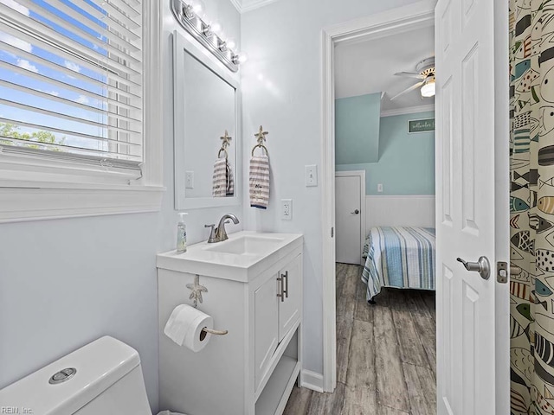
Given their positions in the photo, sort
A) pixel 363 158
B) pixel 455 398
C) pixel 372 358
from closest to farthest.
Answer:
1. pixel 455 398
2. pixel 372 358
3. pixel 363 158

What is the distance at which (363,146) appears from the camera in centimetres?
432

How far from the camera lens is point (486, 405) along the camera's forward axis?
0.75 metres

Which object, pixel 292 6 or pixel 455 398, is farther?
pixel 292 6

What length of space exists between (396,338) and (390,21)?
2.30m

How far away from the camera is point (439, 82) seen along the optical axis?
4.19 ft

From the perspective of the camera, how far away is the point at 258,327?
1029mm

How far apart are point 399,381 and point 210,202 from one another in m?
1.64

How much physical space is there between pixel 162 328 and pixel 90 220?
580 mm

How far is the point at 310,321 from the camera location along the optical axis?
1631 millimetres

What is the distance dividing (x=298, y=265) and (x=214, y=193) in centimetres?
67

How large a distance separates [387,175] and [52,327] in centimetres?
470

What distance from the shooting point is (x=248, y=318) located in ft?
3.13

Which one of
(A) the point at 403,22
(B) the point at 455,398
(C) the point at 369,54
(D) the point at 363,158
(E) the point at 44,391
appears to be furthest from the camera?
(D) the point at 363,158

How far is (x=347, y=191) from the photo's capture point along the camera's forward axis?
187 inches

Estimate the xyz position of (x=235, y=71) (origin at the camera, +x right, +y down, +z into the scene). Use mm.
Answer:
(-278, -921, 1738)

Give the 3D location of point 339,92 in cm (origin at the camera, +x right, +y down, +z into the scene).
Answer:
(87, -160, 358)

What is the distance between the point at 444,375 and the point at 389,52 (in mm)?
2759

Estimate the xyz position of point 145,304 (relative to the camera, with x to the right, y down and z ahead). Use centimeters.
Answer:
(-56, 41, 110)

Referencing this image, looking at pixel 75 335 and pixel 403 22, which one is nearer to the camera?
pixel 75 335

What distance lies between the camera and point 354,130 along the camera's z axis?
409cm

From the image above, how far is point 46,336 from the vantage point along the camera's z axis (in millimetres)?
778

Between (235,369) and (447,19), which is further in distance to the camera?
(447,19)
